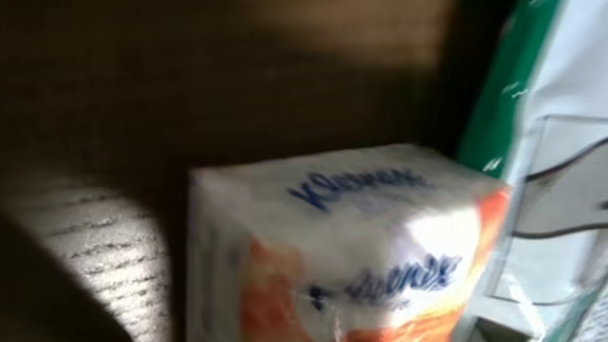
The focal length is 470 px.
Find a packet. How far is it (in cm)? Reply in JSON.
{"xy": [344, 236], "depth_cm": 6.6}
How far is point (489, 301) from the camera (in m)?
0.099
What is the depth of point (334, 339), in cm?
7.0
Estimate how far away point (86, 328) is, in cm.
8.7
